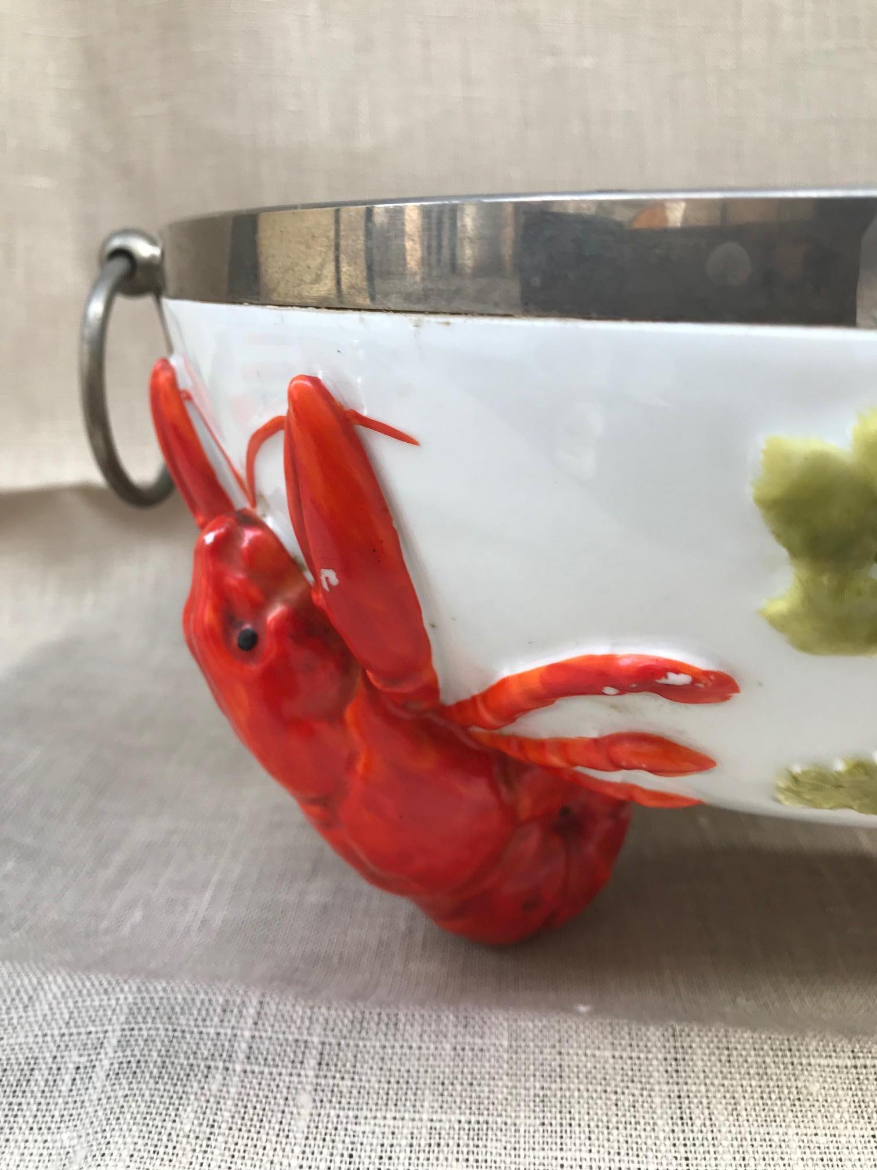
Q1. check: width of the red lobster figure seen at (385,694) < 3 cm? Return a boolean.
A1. false

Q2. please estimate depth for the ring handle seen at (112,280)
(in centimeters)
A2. It's 29.4 cm away.

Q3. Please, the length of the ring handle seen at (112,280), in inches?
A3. 1.9 in, roughly.

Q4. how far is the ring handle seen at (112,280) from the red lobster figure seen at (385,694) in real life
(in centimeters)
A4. ~9.7 cm

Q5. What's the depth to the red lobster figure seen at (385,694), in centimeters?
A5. The red lobster figure seen at (385,694) sits about 26.0 cm away.

